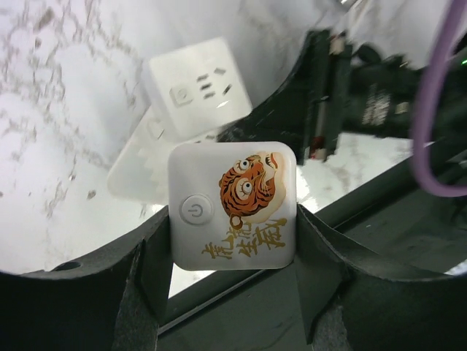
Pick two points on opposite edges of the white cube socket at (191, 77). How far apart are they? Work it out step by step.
Actual span ~ 5.9 cm
Opposite edges: (180, 49), (211, 129)
Apparent span = sqrt((211 - 180)**2 + (129 - 49)**2) = 86 px
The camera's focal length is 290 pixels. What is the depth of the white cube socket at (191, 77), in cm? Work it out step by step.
Distance from the camera = focal length * actual span / apparent span = 290 * 5.9 / 86 = 19.9 cm
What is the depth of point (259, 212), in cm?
12.7
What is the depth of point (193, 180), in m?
0.128
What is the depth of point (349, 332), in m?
0.075
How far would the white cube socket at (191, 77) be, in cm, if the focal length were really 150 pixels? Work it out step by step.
Distance from the camera = focal length * actual span / apparent span = 150 * 5.9 / 86 = 10.3 cm
